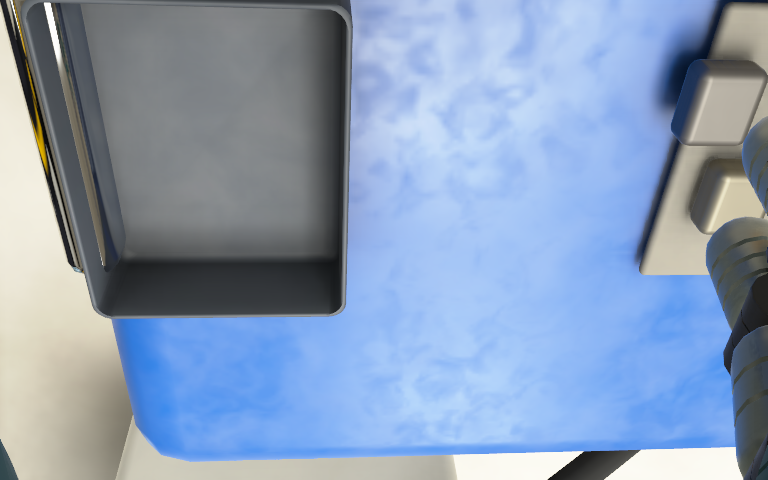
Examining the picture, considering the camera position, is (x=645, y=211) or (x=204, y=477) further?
(x=204, y=477)

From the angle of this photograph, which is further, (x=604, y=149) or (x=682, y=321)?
(x=682, y=321)

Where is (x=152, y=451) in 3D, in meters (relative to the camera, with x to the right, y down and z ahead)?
(-0.394, 0.360, 1.229)

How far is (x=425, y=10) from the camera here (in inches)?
14.74

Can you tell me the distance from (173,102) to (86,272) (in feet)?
0.333

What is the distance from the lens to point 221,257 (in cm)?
44.7

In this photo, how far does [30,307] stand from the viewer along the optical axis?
55.62 inches

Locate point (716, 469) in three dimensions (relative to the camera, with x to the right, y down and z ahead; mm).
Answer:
(870, 600, 1889)

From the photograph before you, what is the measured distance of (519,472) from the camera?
183.7cm

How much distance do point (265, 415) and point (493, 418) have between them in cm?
17.8

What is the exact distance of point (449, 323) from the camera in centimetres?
50.6

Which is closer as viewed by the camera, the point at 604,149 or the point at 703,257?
the point at 604,149

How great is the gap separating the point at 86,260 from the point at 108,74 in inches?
3.85

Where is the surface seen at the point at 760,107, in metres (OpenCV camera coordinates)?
(0.212, -0.075, 0.407)

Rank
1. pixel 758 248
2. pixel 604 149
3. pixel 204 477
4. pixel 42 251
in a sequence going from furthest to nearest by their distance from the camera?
pixel 42 251
pixel 204 477
pixel 604 149
pixel 758 248

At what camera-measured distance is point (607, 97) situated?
1.348 ft

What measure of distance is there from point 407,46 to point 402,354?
230 millimetres

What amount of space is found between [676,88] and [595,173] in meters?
0.066

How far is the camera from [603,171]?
0.440 meters

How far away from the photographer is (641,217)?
0.463 metres

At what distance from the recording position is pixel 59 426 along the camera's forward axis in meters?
1.618

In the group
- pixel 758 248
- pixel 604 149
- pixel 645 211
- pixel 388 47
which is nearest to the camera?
pixel 758 248

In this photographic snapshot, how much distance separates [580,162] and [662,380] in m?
0.219
